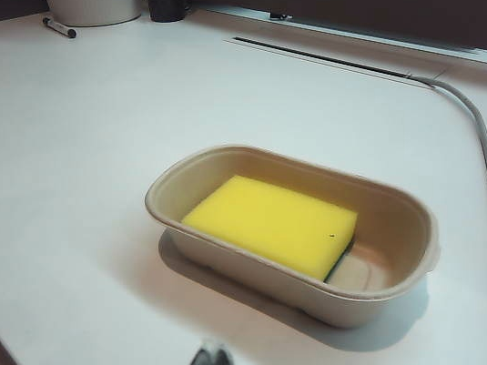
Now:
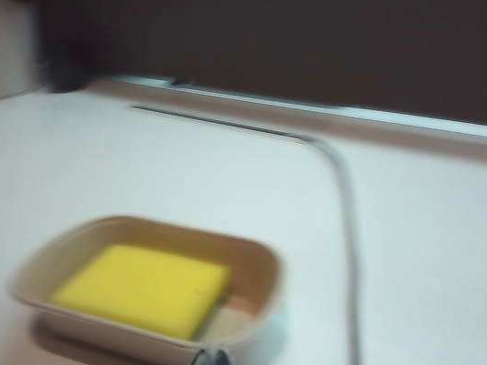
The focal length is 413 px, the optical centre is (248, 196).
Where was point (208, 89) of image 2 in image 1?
[314, 23]
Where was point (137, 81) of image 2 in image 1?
[238, 12]
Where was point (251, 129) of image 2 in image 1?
[363, 69]
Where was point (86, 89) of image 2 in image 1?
[187, 19]
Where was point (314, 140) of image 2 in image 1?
[440, 85]
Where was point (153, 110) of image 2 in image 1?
[254, 44]
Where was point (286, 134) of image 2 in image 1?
[405, 76]
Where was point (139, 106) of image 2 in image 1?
[241, 39]
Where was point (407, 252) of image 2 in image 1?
out of view
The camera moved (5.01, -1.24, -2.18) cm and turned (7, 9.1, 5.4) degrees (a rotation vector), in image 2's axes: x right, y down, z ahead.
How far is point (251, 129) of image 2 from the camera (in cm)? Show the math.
In image 1: (363, 69)
Lens distortion: small
Corrected for the turn = (363, 69) rotated by (-7, -9.1, -5.4) degrees = (283, 119)
Shift in x = 283 - 251 = 32 px
Pixels from centre = 283 - 248 = 35 px
Depth = (focal length · move right - pixels from centre · move ahead) / shift = (413 · 5.01 - 35 · (-2.18)) / 32 = (2069.13 - (-76.3)) / 32 = 2145.43 / 32 = 67.0 cm
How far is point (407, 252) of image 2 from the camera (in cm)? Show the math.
In image 1: out of view, so can't triangulate
Estimated depth ≈ 37.8 cm
